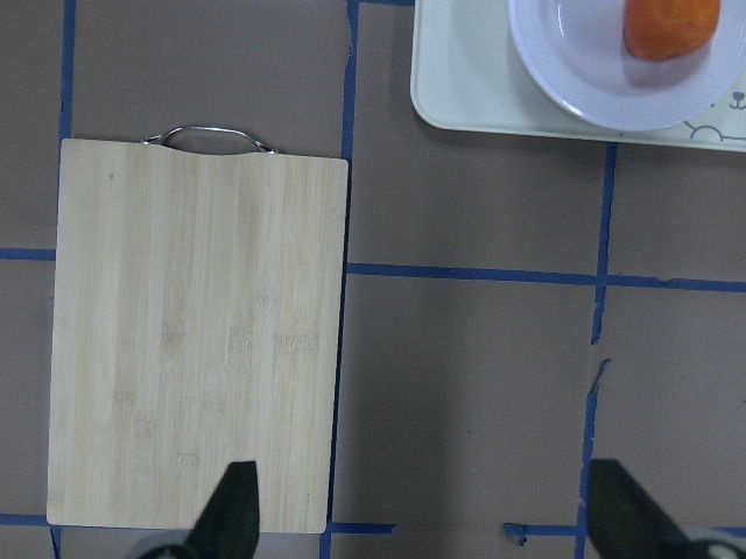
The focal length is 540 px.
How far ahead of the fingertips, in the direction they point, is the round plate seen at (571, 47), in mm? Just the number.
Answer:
347
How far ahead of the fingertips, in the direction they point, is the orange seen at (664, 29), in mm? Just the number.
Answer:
295
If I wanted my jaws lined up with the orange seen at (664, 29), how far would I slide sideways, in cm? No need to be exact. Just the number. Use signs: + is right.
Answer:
+22
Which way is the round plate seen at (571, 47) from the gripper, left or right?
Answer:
right
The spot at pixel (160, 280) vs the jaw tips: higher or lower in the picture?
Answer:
higher
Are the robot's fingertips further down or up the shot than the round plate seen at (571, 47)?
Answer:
down
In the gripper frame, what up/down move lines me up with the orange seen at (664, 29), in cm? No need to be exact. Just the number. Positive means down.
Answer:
-23
